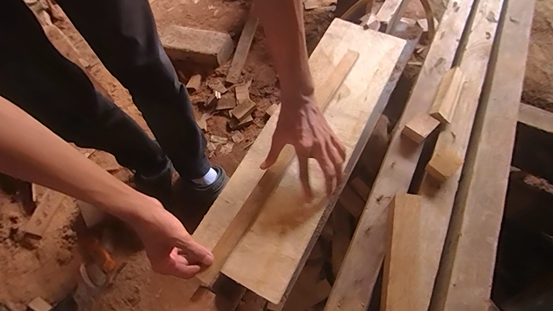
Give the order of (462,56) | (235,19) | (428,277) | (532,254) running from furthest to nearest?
(235,19) → (532,254) → (462,56) → (428,277)

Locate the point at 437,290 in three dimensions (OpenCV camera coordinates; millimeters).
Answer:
(237, 198, 427)

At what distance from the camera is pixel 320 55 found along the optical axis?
0.642 m

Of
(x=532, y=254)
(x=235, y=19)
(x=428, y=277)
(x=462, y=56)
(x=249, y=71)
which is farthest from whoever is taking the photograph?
(x=235, y=19)

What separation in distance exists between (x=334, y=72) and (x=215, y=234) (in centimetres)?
38.9

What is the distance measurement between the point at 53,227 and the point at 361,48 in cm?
103.1

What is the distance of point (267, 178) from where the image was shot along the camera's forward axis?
20.10 inches

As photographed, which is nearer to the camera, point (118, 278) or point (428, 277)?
point (428, 277)

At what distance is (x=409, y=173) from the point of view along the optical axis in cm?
50.8

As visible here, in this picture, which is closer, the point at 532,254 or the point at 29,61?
the point at 29,61

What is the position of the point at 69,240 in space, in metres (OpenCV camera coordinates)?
(-0.632, 0.260, 0.912)

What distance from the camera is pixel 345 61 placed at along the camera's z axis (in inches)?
24.56

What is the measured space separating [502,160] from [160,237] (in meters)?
0.563

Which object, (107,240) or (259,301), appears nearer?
(259,301)

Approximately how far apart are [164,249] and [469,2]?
0.833m

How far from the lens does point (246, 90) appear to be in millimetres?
1170

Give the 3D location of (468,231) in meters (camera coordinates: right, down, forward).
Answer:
(0.299, 0.119, 0.452)

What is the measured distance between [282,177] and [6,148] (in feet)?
1.172

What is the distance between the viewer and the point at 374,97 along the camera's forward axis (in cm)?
57.9

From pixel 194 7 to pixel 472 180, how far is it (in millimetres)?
1480

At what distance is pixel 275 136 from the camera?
1.613 ft

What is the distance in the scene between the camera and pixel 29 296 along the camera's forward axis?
847mm

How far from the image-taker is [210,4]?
58.78 inches
